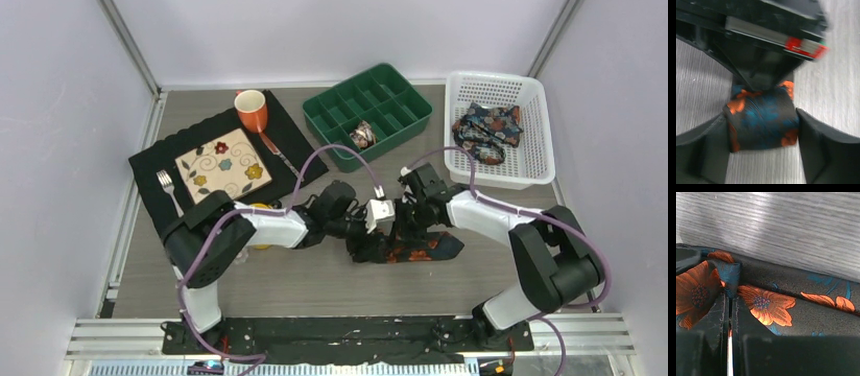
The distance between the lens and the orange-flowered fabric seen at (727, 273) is thirteen centimetres.
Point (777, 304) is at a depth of thirteen centimetres.
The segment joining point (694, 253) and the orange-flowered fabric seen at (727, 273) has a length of two centimetres.
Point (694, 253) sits thirteen centimetres from the camera.
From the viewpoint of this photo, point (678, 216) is thirteen centimetres away.
